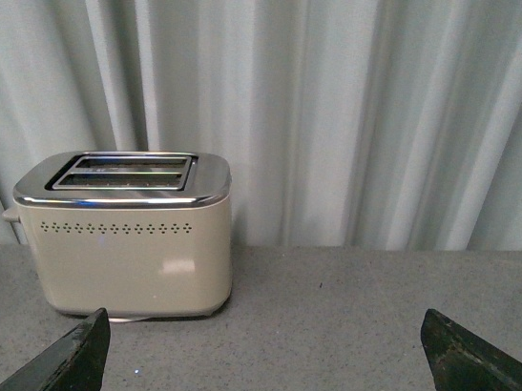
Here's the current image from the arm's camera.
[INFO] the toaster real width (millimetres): 239
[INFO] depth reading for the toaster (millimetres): 424
